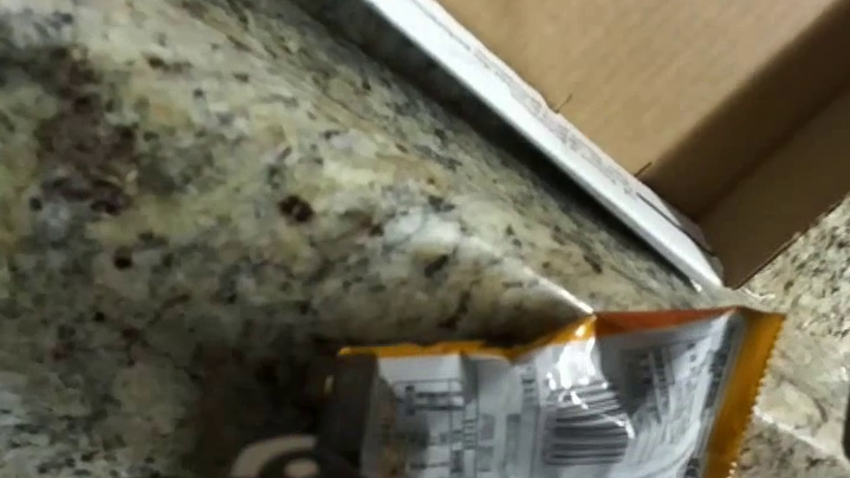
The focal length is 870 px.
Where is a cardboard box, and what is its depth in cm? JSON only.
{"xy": [754, 23], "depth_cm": 30.9}
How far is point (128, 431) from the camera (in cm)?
21.0
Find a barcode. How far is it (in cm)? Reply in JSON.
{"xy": [591, 433], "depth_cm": 20.5}
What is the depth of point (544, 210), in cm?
28.0
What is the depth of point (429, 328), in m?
0.204
